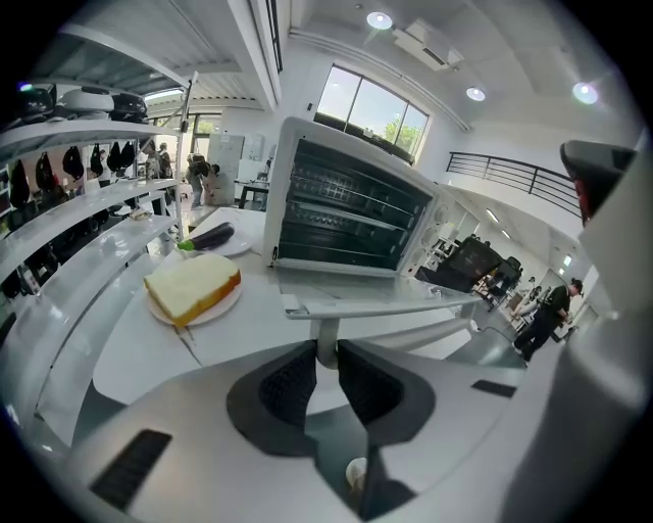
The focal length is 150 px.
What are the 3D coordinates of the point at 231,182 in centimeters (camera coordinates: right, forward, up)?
(-244.1, 332.3, 210.9)

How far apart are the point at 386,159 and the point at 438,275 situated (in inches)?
55.40

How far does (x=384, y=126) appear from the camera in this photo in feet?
11.91

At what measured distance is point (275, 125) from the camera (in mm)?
3039

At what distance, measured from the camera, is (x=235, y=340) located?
0.17 m

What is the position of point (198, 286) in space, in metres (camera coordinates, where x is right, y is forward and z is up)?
(-0.179, 0.178, -0.032)

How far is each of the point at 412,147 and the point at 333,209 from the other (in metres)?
6.07

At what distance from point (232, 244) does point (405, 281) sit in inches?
19.28

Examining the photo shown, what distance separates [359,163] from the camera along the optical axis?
0.778 feet

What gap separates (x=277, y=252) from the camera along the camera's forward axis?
0.28 metres

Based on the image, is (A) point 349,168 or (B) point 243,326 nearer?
(B) point 243,326

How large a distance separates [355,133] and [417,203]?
16.675 ft

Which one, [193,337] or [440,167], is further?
[440,167]

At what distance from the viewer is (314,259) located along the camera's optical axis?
33.1 centimetres

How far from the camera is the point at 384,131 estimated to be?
371.8 cm

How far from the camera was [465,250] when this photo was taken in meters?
1.00

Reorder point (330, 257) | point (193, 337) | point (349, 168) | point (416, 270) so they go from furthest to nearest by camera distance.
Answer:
point (416, 270)
point (330, 257)
point (349, 168)
point (193, 337)

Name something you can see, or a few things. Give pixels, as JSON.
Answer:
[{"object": "oven", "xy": [351, 209]}]
